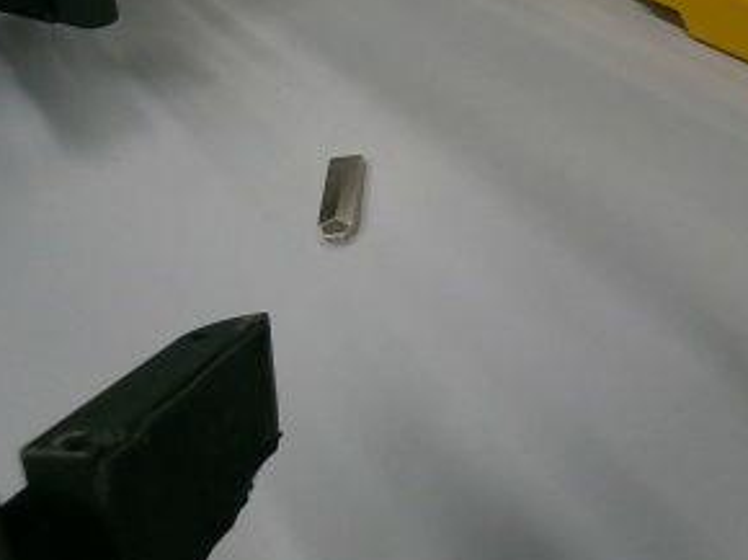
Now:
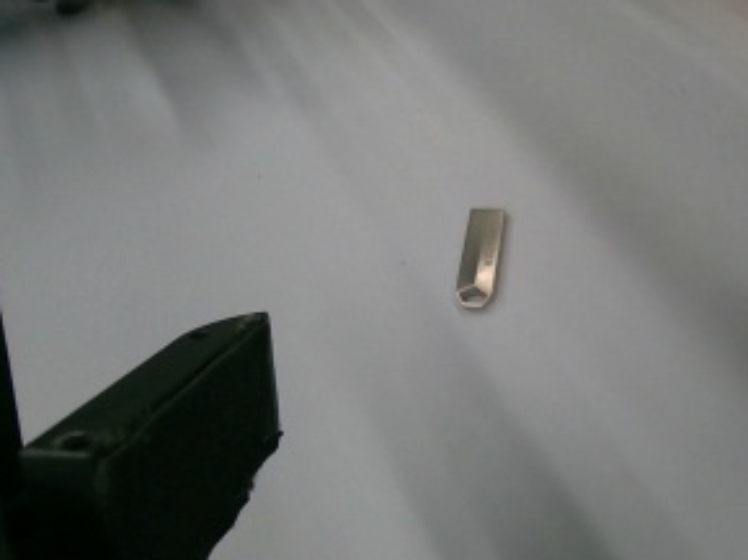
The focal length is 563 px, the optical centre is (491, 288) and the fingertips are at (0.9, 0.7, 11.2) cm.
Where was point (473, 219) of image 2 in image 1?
[333, 166]
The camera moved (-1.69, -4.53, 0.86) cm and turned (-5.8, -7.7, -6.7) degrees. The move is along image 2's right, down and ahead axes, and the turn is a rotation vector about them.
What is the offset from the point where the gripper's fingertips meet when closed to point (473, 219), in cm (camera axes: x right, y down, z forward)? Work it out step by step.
Match in image 1: (333, 166)
Lens distortion: small
Corrected for the turn = (333, 166) rotated by (5.8, 7.7, 6.7) degrees = (427, 96)
Shift in y = 96 - 219 = -123 px
Pixels from centre = 96 - 288 = -192 px
Depth = (focal length × move down - pixels from centre × move ahead) / shift = (563 × (-4.53) - (-192) × 0.86) / (-123) = (-2550.39 - (-165.12)) / (-123) = -2385.27 / (-123) = 19.4 cm
Right of the camera = (x - centre x) × depth / focal length = (473 - 491) × 19.4 / 563 = -0.6 cm
Down from the camera = (y - centre y) × depth / focal length = (219 - 288) × 19.4 / 563 = -2.4 cm
From the fingertips = (right, down, depth) - fingertips = (-0.6, -2.4, 19.4) - (0.9, 0.7, 11.2) = (-1.5, -3.1, 8.2) cm
Between the fingers? no
